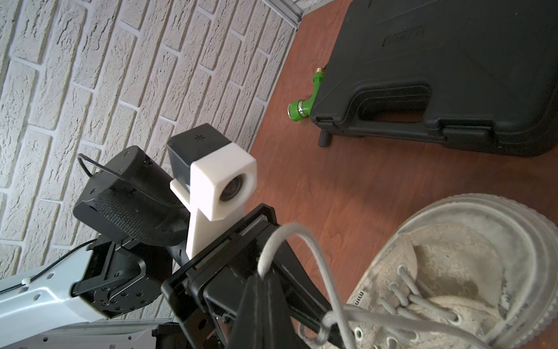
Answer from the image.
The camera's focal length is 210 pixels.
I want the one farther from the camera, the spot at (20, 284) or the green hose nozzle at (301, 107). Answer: The green hose nozzle at (301, 107)
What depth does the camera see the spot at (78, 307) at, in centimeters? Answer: About 21.0 cm
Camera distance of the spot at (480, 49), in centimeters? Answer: About 17.9 cm
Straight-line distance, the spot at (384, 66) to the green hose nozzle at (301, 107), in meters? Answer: About 0.190 m
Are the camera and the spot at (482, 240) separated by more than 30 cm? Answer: No
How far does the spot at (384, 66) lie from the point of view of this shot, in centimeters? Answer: About 24.2 cm
